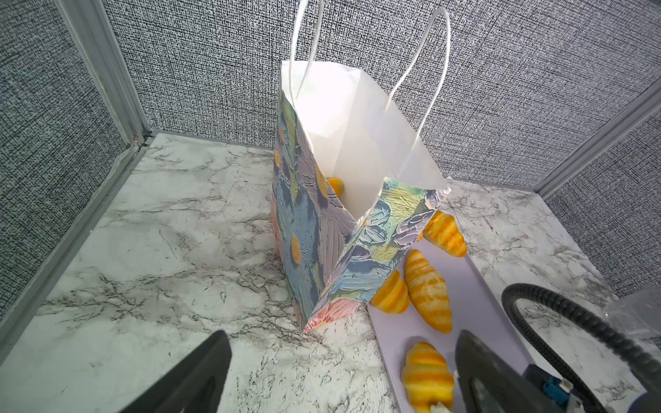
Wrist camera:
Question: Is the pointing axis of your fingers within 1.6 centimeters of the paper bag located at [322, 232]? Write 1 for yes and 0 for no.
Answer: 0

Question: What's the forward offset of the paper bag located at [322, 232] from the fingertips along the tool axis? Report lengths in cm. Digits only.
Answer: 12

